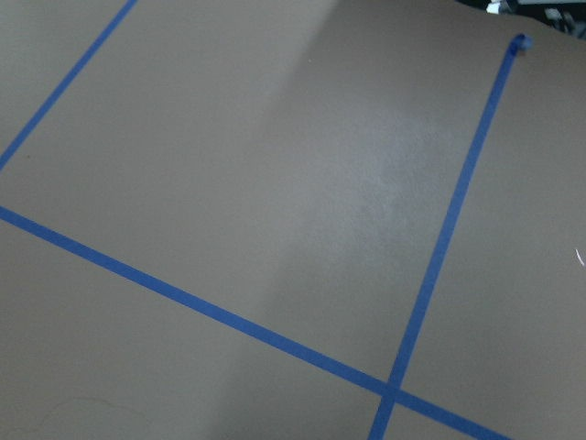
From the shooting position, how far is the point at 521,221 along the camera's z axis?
0.364 m

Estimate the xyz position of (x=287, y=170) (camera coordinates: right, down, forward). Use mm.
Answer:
(-6, -45, 389)

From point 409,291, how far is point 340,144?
149 mm

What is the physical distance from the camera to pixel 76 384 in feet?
1.059

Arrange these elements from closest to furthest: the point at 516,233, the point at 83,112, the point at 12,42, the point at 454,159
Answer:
1. the point at 516,233
2. the point at 454,159
3. the point at 83,112
4. the point at 12,42

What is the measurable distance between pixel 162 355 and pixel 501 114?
0.373 meters

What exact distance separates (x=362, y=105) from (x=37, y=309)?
33.9 centimetres

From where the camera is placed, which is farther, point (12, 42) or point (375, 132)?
point (12, 42)

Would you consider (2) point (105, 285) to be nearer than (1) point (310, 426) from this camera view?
No

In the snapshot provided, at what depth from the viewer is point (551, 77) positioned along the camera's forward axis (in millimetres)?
421

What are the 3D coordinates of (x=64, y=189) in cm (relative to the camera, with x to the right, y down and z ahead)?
(-20.9, -2.7, 38.6)

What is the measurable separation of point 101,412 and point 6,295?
0.422 ft

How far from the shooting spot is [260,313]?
340 millimetres

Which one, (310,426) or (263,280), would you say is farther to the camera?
(263,280)

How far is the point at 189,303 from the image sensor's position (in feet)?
1.128

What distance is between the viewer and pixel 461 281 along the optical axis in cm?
34.6

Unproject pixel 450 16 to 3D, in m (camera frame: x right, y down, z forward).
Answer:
(0.168, -0.217, 0.454)

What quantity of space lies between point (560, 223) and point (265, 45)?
0.330 meters

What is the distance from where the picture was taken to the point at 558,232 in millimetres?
359

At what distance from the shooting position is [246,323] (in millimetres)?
337

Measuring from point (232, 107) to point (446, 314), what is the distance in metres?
0.272

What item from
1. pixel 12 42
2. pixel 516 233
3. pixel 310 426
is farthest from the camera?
pixel 12 42

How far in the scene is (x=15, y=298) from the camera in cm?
34.9
